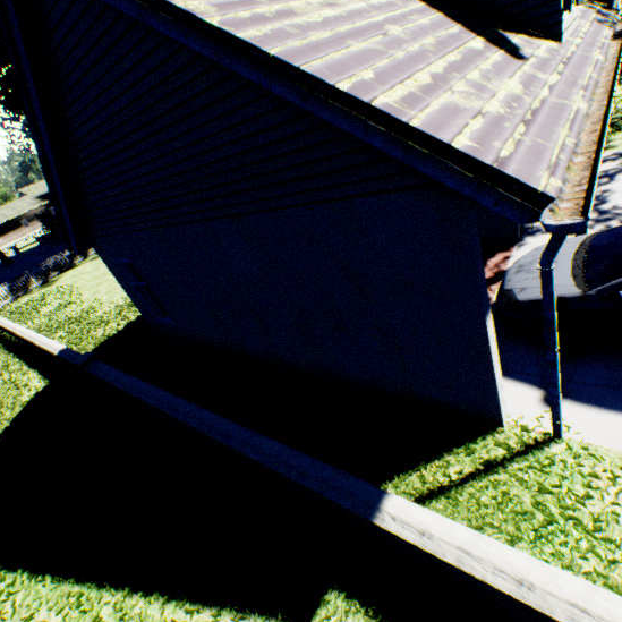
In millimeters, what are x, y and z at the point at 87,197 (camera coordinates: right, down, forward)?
(-4999, -2550, 7875)

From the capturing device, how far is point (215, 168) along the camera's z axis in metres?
4.95

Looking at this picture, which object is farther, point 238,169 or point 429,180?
point 238,169

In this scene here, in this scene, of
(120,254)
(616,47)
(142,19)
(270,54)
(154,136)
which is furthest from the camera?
(120,254)

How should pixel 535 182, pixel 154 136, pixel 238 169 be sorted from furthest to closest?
pixel 154 136 → pixel 238 169 → pixel 535 182

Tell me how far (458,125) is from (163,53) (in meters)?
3.63

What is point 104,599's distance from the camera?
515cm

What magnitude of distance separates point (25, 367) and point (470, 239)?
15.6 m

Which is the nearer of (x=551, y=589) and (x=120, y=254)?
(x=551, y=589)

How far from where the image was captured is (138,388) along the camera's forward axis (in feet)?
25.0

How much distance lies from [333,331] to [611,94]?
4.61 m

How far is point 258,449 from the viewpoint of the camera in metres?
5.18

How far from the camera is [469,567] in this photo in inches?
131

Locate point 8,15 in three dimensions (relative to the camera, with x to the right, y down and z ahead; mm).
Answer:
(-4187, -4094, 4705)

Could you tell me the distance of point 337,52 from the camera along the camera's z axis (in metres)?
3.25

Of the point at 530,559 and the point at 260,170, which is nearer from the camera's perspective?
the point at 530,559

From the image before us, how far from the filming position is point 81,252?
9374 mm

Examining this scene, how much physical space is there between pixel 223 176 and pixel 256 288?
6.66 feet

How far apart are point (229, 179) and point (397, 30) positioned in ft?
8.91

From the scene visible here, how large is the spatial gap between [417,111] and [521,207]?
1.12 m

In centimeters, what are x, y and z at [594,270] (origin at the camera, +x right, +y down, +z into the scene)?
(396, -59, 512)

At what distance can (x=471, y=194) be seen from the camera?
113 inches

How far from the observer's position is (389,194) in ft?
12.3
